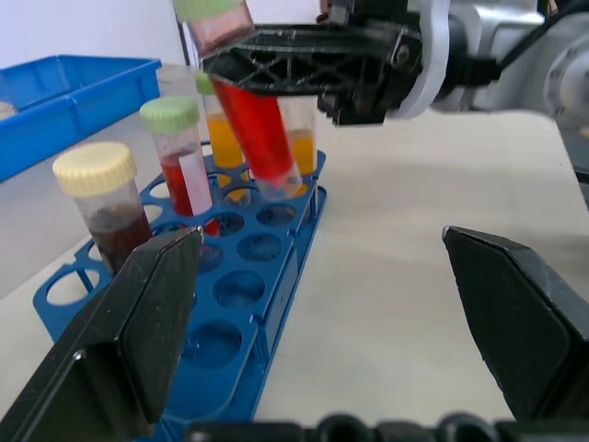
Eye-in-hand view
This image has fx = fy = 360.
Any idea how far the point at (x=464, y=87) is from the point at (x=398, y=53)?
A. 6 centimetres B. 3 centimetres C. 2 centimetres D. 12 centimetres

A

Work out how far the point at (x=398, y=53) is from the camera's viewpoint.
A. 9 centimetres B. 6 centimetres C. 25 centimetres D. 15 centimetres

D

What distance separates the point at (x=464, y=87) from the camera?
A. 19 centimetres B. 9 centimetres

A

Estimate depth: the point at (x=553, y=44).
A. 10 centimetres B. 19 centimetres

B

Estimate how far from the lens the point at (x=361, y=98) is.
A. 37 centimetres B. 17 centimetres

B

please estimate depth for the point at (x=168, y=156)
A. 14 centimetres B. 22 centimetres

B

